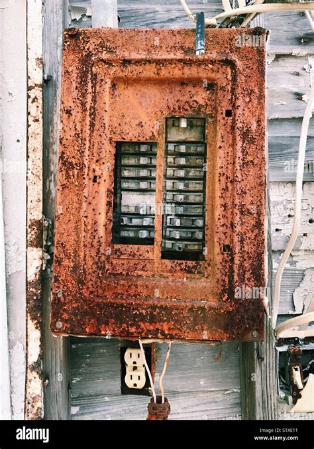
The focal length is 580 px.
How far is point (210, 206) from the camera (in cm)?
103.5
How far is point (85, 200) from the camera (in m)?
1.028
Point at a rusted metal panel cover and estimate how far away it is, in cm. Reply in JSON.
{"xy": [159, 188], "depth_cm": 104.6}
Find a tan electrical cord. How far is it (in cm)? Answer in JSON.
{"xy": [163, 373], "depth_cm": 108.5}
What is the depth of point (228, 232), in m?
1.021
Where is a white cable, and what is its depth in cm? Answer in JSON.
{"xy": [148, 370], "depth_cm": 107.7}
